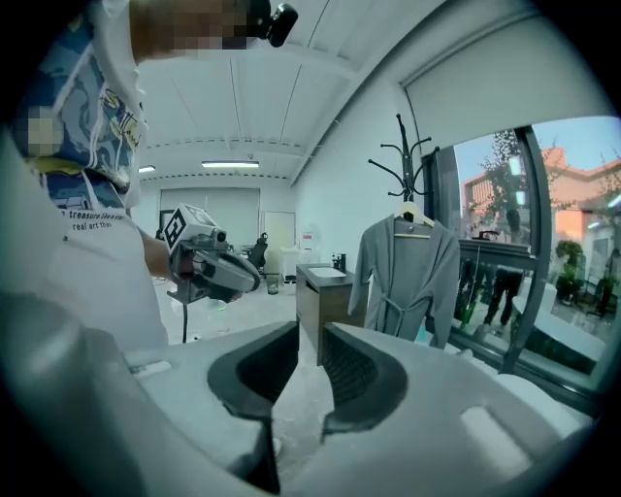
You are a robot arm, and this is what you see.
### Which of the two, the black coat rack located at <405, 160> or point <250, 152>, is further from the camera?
point <250, 152>

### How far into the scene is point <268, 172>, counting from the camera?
394 cm

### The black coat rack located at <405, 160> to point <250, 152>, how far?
301 cm

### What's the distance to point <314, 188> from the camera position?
267 cm

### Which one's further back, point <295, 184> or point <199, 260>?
point <295, 184>

